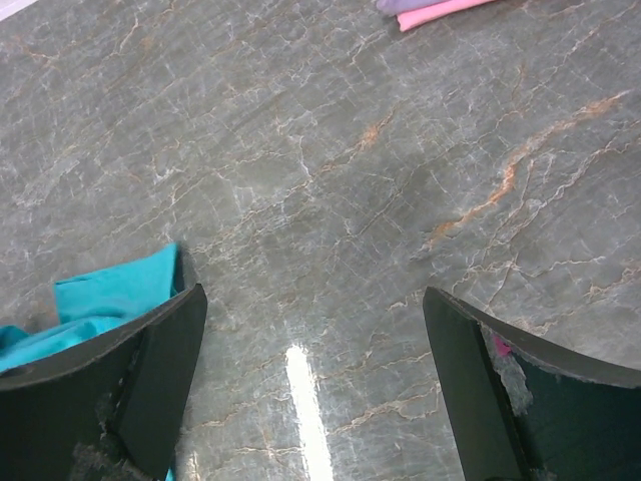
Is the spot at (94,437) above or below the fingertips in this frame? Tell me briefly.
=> In the frame, the spot at (94,437) is below the fingertips.
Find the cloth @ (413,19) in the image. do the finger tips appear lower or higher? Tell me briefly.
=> In the image, the finger tips appear lower than the cloth @ (413,19).
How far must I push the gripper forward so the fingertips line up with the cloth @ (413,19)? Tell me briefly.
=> About 26.6 cm.
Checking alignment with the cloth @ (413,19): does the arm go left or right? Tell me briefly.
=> Right, judging by the image.
